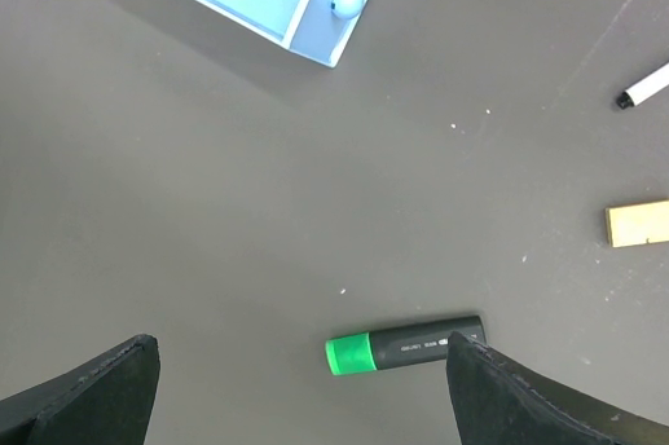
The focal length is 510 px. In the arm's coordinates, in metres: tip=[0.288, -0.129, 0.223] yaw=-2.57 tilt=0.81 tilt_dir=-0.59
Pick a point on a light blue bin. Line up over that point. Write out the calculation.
Light blue bin: pixel (306, 9)
Where the gripper would land: (423, 268)
Error right in the image ≈ -0.048 m
Error up in the image ≈ 0.142 m
Image right, in the arm's axes = (cos(yaw), sin(yaw)) = (cos(-2.57), sin(-2.57)) = (-0.841, -0.541)
Image up, in the arm's axes = (-sin(yaw), cos(yaw)) = (0.541, -0.841)
Move = error right × image right + error up × image up = -0.048 × (-0.841, -0.541) + 0.142 × (0.541, -0.841) = (0.117, -0.093) m
New position = tip + move = (0.288, -0.129) + (0.117, -0.093) = (0.405, -0.222) m
Distance to move = √(0.117² + (-0.093)²) = 0.149 m
Already lined up (within 0.02 m)? 0.149 ≥ 0.02, so no
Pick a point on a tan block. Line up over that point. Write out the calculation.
Tan block: pixel (647, 223)
Where the gripper would land: (423, 268)
Error right in the image ≈ 0.123 m
Error up in the image ≈ 0.032 m
Image right, in the arm's axes = (cos(yaw), sin(yaw)) = (cos(-2.57), sin(-2.57)) = (-0.841, -0.541)
Image up, in the arm's axes = (-sin(yaw), cos(yaw)) = (0.541, -0.841)
Move = error right × image right + error up × image up = 0.123 × (-0.841, -0.541) + 0.032 × (0.541, -0.841) = (-0.086, -0.093) m
New position = tip + move = (0.288, -0.129) + (-0.086, -0.093) = (0.202, -0.222) m
Distance to move = √((-0.086)² + (-0.093)²) = 0.127 m
Already lined up (within 0.02 m)? 0.127 ≥ 0.02, so no
